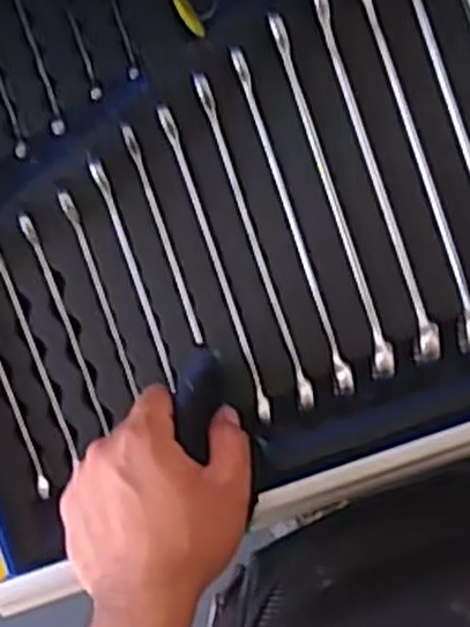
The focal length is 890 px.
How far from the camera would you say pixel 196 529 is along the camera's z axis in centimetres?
45.6

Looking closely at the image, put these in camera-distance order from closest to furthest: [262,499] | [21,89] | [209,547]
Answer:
[209,547], [262,499], [21,89]

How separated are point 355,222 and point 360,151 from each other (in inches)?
1.68

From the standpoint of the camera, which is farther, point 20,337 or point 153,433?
point 20,337

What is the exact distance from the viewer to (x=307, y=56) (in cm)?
54.9

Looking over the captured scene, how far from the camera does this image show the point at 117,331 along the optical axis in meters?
0.546

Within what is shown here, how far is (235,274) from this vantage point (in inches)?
21.52

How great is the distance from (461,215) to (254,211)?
12.6 cm

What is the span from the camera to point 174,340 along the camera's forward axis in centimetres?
54.3

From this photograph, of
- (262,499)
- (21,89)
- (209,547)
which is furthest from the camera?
(21,89)

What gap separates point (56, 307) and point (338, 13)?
246 millimetres

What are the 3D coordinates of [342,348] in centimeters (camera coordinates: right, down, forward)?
(6.6, 2.2, 54.3)

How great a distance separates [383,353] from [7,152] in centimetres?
26.1

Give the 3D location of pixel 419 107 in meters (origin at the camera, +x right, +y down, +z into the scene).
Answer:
(0.112, -0.124, 0.549)

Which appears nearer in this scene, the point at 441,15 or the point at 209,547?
the point at 209,547

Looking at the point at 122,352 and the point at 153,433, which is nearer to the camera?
the point at 153,433

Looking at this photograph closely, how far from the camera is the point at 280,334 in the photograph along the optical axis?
0.546 metres

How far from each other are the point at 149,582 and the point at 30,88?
308mm

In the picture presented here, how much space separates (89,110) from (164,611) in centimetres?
30.3

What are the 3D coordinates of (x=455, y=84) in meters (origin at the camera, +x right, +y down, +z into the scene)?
(0.134, -0.138, 0.550)

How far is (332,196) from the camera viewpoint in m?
0.549

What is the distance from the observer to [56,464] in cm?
54.0

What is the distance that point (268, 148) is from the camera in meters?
0.551
